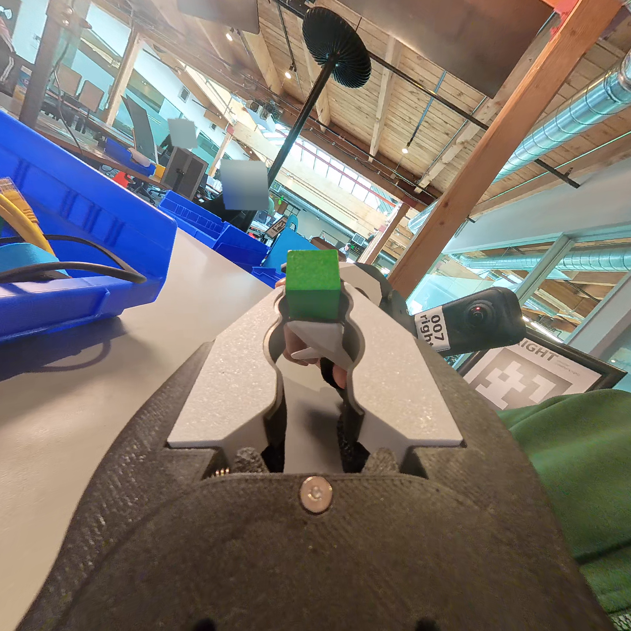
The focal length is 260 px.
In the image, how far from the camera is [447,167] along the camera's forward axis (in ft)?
15.50

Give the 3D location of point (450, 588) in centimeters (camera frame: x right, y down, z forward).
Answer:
(2.0, 4.1, 4.0)

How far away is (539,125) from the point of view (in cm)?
207.1

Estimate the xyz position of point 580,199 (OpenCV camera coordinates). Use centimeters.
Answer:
(266.1, -116.3, 265.7)

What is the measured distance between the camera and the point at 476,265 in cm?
458.7

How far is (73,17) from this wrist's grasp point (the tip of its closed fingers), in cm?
76.2

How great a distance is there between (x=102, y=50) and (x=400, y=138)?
213.09 inches

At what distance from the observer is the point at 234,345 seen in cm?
9.3

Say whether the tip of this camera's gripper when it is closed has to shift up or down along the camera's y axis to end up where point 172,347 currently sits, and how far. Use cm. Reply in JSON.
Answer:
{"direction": "down", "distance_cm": 4.6}

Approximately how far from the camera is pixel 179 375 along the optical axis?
8.1 cm

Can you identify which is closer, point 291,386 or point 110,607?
point 110,607

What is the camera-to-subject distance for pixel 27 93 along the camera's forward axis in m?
0.51

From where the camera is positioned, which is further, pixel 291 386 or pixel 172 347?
pixel 291 386

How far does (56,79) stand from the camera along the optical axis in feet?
11.40

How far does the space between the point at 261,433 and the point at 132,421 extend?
0.03 meters

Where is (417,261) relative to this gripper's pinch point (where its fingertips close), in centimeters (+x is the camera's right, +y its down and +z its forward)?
(65.6, -32.8, 154.3)

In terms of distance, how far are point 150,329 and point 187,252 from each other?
12.92 inches

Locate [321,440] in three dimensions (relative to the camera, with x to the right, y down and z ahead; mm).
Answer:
(6, 121, 257)

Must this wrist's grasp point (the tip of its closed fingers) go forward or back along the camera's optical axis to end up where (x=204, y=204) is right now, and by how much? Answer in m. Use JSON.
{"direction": "forward", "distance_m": 1.963}

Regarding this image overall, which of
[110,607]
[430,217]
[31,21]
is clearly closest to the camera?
[110,607]

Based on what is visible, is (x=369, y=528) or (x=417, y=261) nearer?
(x=369, y=528)

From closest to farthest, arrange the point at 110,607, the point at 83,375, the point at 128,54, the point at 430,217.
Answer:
the point at 110,607 < the point at 83,375 < the point at 430,217 < the point at 128,54

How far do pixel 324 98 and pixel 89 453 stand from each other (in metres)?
6.13

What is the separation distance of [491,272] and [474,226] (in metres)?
1.21

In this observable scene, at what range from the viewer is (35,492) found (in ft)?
0.38

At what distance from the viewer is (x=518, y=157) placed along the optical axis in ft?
7.86

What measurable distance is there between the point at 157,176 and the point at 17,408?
9.292 ft
